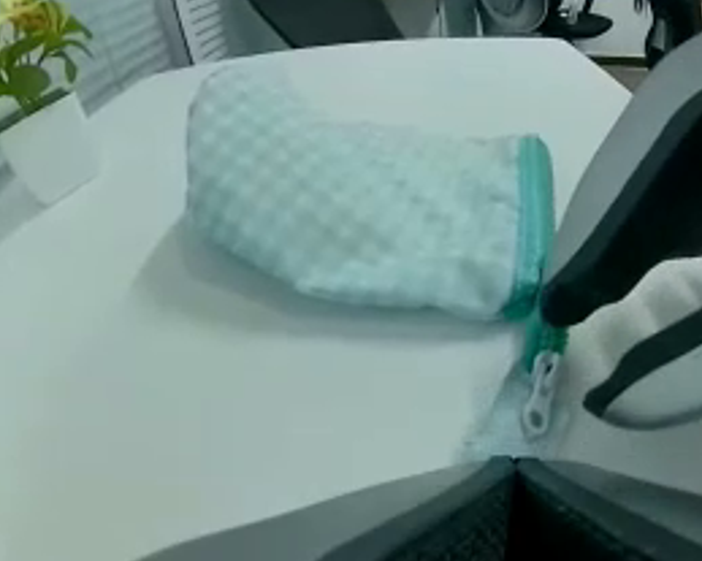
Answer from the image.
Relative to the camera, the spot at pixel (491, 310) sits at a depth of 15.0 centimeters.
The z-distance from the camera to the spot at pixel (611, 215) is 9.1 centimeters.
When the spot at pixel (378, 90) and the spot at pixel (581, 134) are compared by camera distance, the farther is the spot at pixel (378, 90).
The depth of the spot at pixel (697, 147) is 7.5 centimeters.
